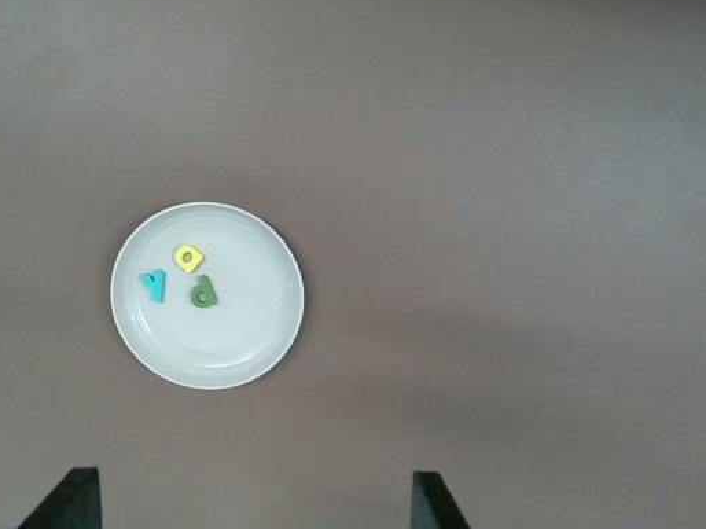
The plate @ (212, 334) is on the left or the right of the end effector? left
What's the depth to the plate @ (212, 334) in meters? 0.576 m
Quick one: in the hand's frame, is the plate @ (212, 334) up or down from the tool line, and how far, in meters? 0.037 m down
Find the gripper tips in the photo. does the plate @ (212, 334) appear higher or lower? higher
